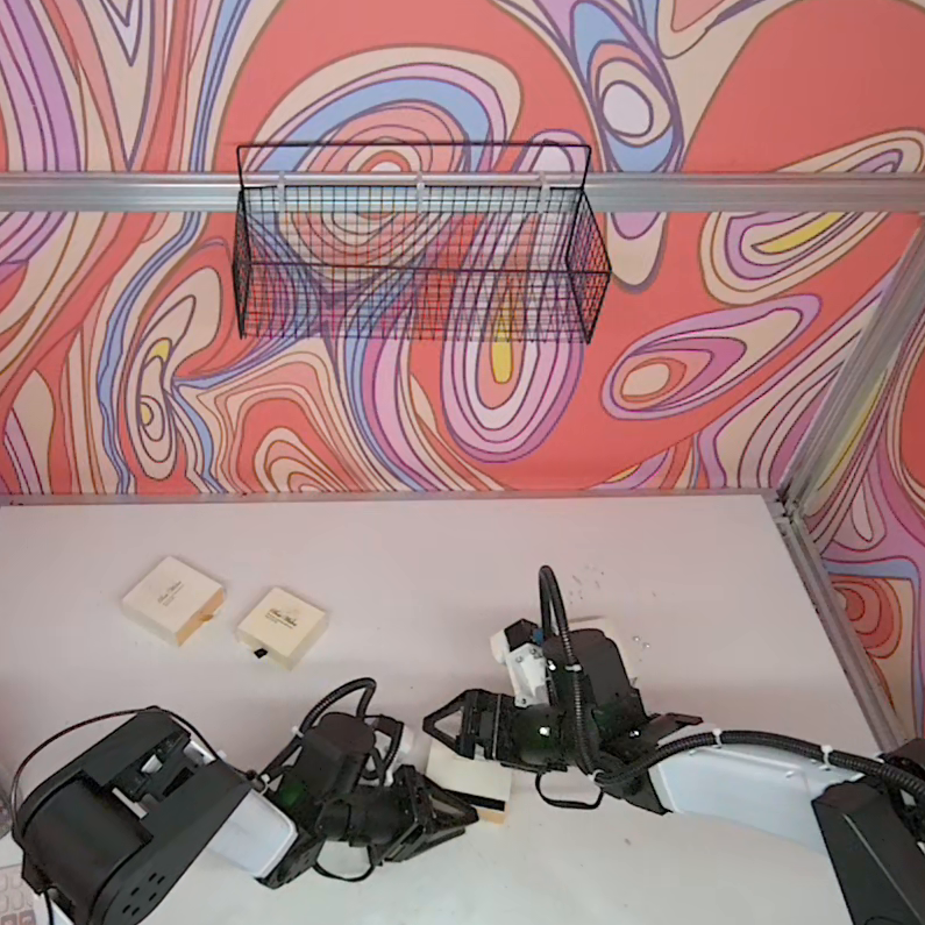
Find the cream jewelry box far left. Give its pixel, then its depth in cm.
(176, 598), 106.5 cm
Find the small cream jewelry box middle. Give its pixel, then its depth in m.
(280, 626), 1.043 m
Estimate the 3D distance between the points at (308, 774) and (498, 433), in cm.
61.4
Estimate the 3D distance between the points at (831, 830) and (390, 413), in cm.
79.7
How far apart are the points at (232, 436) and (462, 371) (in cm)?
32.6
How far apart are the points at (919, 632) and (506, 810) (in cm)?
54.5
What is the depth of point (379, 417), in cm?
116.4
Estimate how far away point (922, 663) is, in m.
1.001
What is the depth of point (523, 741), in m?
0.814
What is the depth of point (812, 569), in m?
1.202
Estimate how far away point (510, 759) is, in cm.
82.3
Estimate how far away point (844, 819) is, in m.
0.480
